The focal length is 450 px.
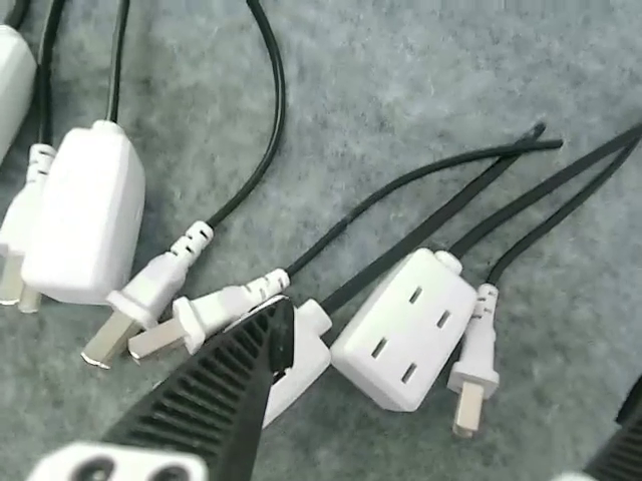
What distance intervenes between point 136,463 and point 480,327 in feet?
0.392

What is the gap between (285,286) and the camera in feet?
0.511

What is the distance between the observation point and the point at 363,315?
14.6 centimetres

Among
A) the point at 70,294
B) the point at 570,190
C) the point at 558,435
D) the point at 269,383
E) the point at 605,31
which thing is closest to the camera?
the point at 269,383

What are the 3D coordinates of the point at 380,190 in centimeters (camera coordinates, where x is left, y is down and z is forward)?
(-1.9, -1.9, 17.4)

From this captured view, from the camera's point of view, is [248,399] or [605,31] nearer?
[248,399]

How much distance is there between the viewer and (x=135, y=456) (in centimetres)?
7.1

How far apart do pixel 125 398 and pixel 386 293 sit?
0.292ft

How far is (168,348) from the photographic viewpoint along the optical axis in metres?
0.134

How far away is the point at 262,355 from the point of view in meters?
0.106

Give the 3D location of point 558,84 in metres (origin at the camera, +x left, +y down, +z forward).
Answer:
(-0.103, -0.071, 0.206)

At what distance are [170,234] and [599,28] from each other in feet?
0.727

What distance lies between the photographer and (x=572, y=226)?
0.619ft

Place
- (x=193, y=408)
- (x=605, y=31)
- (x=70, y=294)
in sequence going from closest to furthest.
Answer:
(x=193, y=408)
(x=70, y=294)
(x=605, y=31)

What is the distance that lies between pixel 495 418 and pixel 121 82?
18.3 centimetres

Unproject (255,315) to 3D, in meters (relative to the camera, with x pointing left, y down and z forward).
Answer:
(0.019, 0.019, 0.115)

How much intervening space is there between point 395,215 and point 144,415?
0.117 metres

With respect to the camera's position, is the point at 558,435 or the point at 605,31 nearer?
the point at 558,435

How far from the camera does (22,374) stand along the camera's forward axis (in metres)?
0.139

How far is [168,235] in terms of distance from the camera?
0.157 m

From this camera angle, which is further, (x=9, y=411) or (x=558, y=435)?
(x=558, y=435)

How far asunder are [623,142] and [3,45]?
0.244 meters

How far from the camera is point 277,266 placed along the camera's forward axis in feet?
0.533
